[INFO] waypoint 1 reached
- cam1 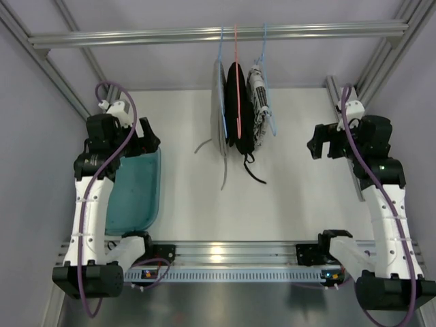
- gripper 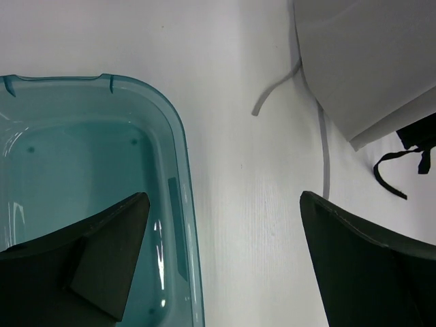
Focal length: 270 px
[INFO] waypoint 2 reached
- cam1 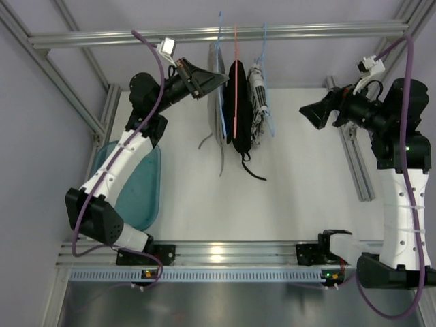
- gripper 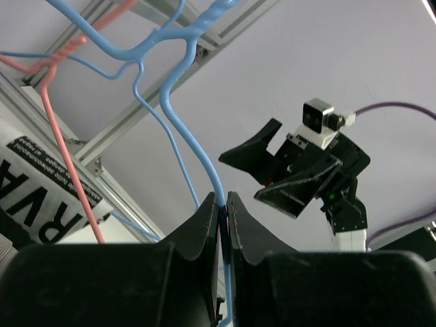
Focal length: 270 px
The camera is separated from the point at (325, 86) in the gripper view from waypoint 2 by 0.699 m.
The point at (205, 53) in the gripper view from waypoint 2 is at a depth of 0.538 m.
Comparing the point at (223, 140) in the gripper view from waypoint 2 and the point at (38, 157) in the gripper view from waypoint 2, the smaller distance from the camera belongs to the point at (38, 157) in the gripper view from waypoint 2.
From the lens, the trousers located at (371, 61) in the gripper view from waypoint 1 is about 0.315 m away.
